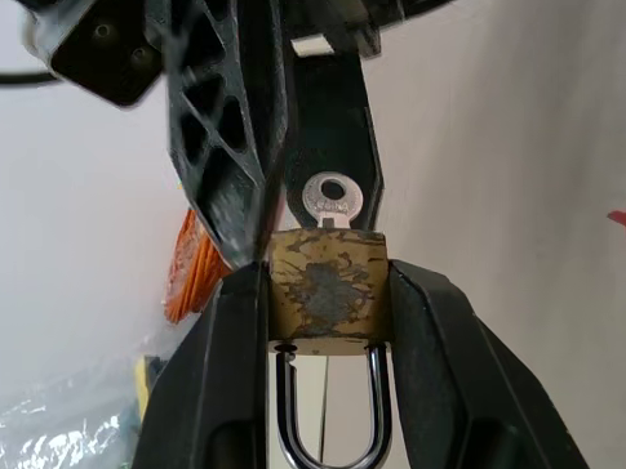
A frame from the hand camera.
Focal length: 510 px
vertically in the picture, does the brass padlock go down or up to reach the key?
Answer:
up
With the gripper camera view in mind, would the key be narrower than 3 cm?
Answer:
yes
